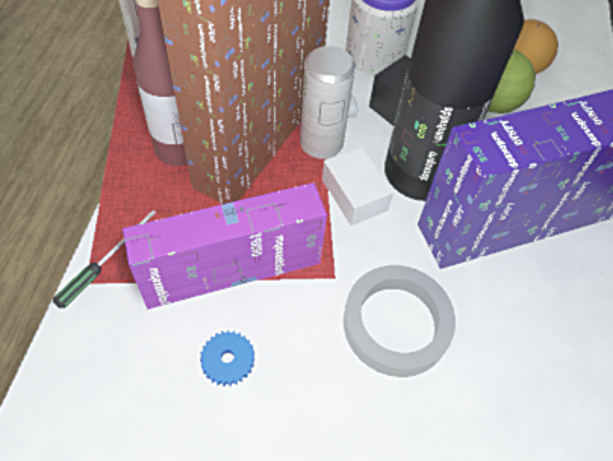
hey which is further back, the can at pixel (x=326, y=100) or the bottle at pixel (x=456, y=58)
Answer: The can, by depth.
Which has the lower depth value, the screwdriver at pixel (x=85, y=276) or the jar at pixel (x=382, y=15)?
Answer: The screwdriver is nearer the lens.
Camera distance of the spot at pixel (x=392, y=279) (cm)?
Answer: I'd estimate 62.6 cm.
